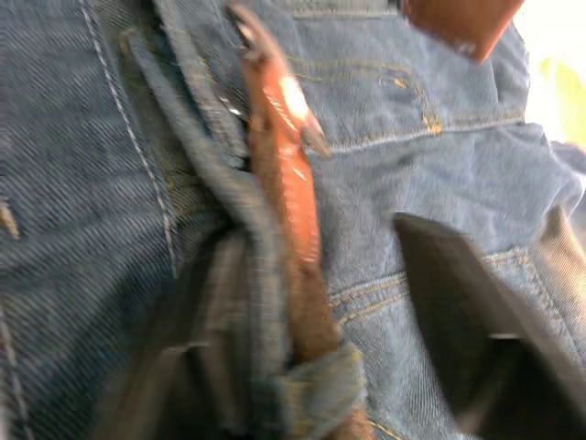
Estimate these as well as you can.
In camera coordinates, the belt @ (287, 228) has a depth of 8.8 centimeters.
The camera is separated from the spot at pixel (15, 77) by 8.3 centimeters.
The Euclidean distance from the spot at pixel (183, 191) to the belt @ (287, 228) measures 3.1 centimeters.
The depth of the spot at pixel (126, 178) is 9.0 centimeters.
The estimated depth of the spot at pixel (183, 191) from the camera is 9.6 centimeters.
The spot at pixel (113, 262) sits 8.3 centimeters from the camera.
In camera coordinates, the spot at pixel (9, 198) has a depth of 7.4 centimeters.
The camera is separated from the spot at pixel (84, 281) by 7.8 centimeters.
